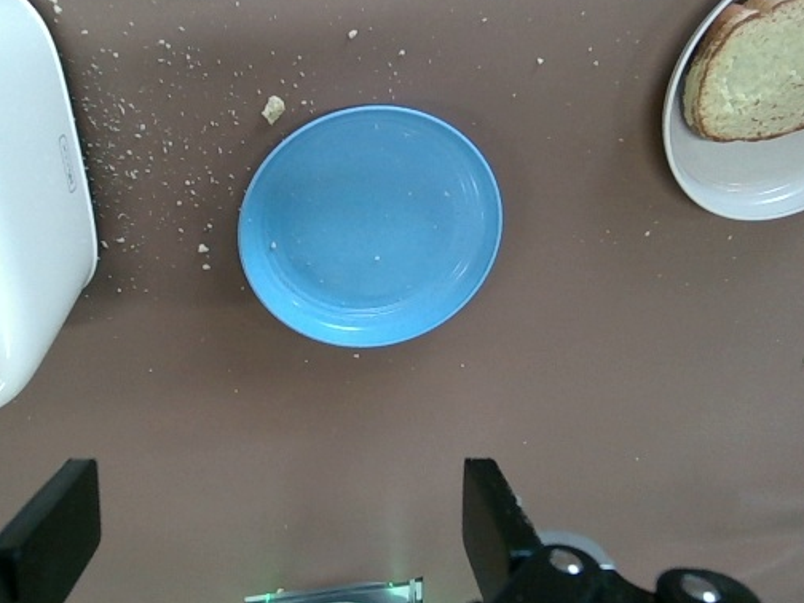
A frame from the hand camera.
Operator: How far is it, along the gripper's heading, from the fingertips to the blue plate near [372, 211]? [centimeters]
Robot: Approximately 31.4cm.
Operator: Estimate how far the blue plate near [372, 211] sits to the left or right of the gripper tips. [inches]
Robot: It comes to 1.9in to the right.
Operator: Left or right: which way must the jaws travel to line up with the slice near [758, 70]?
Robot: Right, I think.
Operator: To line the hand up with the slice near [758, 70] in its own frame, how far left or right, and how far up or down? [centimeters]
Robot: The gripper should go 31.3cm to the right and 15.5cm up.
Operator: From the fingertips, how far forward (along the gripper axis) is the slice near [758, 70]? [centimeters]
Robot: Close to 27.7cm.
